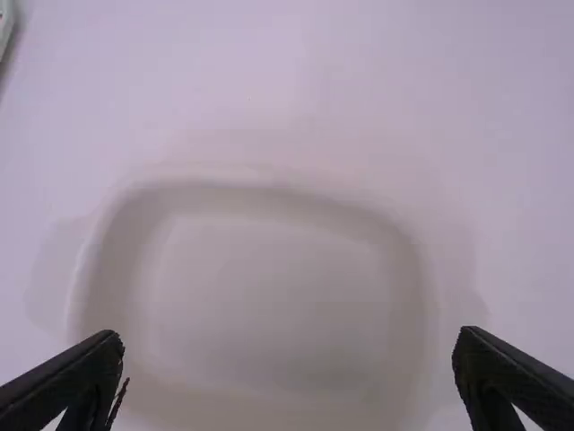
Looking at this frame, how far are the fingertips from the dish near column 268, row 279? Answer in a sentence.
Measured from the fingertips, the dish near column 268, row 279 is 12.6 centimeters away.
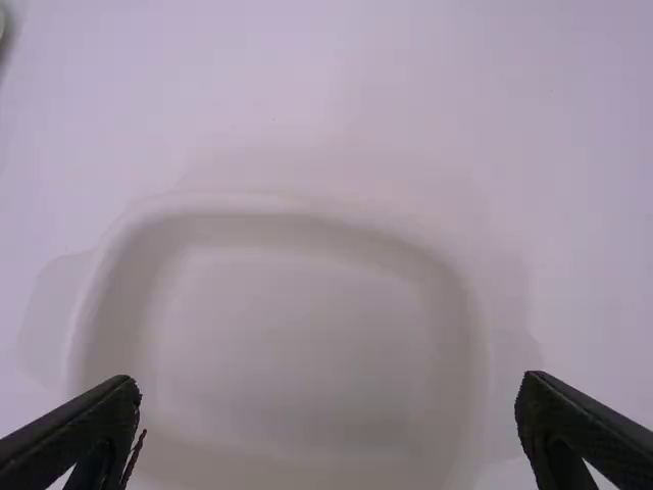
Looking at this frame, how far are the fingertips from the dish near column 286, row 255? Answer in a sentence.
Measured from the fingertips, the dish near column 286, row 255 is 13.7 centimeters away.
